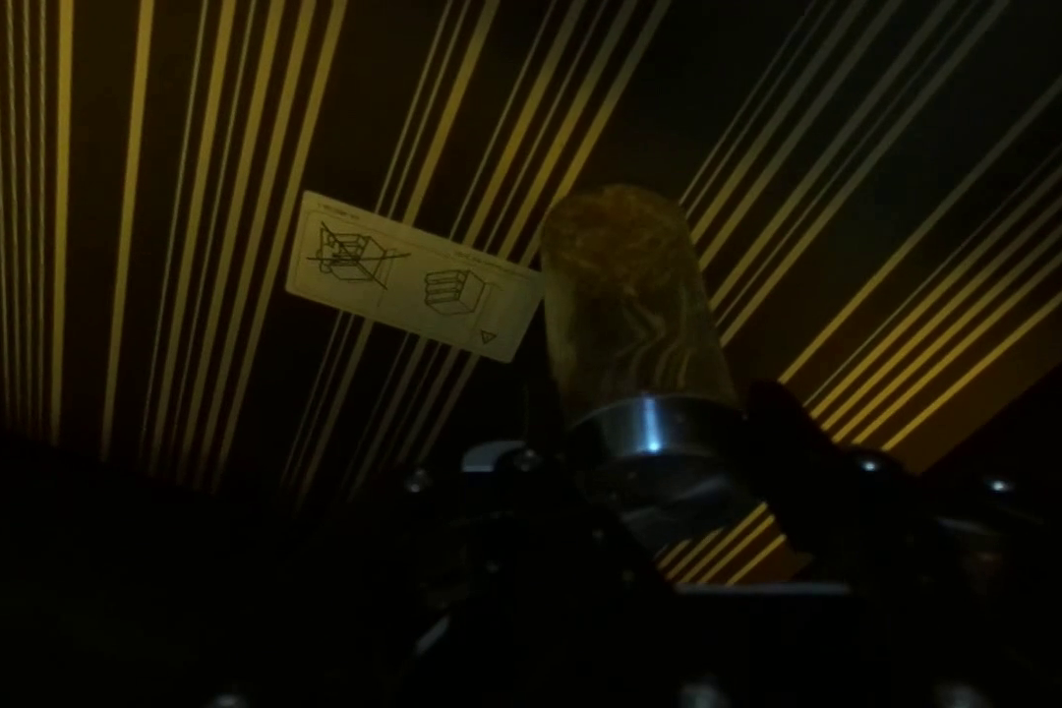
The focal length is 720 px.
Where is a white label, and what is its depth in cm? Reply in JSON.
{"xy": [416, 276], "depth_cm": 29.2}
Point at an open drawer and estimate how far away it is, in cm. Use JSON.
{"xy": [178, 247], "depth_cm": 29.0}
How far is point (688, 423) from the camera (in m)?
0.151
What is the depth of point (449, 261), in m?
0.287
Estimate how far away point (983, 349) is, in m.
0.294
